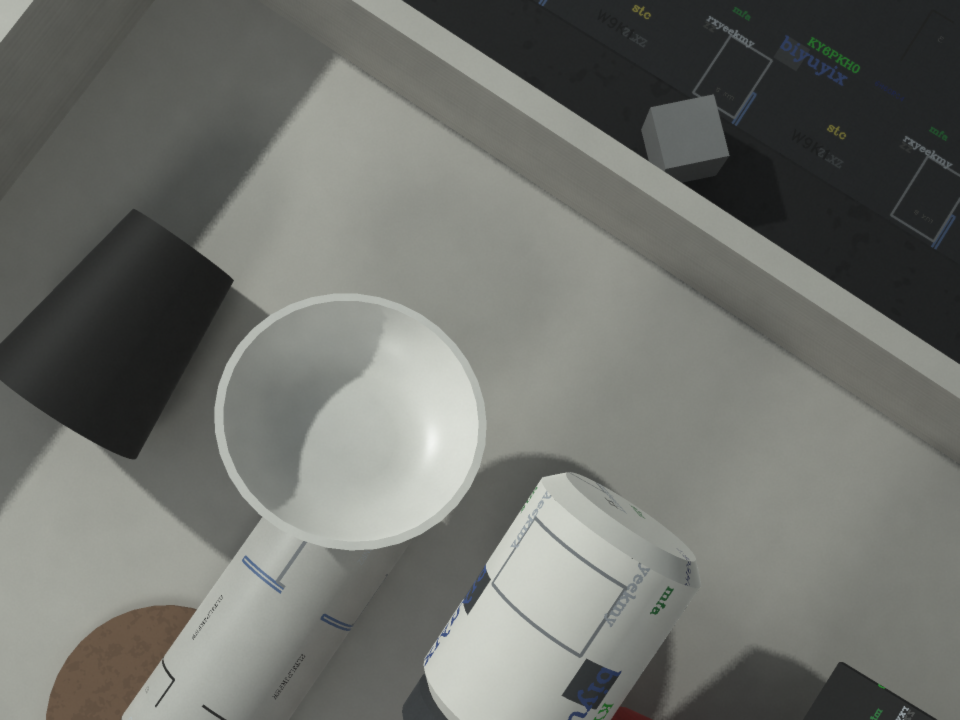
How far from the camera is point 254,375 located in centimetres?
40.6

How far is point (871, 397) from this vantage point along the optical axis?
1.530 ft

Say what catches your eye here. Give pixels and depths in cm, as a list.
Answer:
- block (686, 138): 46.8 cm
- cup (116, 334): 41.8 cm

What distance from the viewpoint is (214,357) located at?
1.573ft

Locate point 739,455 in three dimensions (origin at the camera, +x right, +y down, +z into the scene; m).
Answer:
(0.110, 0.040, 0.473)

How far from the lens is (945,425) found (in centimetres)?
44.0

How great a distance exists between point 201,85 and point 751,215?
249 mm

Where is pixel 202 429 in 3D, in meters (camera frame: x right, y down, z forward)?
(-0.117, 0.029, 0.475)

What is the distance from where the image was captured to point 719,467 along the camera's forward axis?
47.3cm

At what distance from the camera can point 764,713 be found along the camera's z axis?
0.459 m

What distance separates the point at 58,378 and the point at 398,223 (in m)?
0.156

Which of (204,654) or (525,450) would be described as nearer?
(204,654)

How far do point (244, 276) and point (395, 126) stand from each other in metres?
0.093

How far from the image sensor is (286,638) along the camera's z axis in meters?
0.409

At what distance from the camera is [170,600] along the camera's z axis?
1.526 feet

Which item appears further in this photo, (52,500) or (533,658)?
(52,500)

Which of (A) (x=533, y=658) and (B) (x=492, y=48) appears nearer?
(A) (x=533, y=658)

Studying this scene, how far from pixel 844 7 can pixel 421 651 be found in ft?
3.124
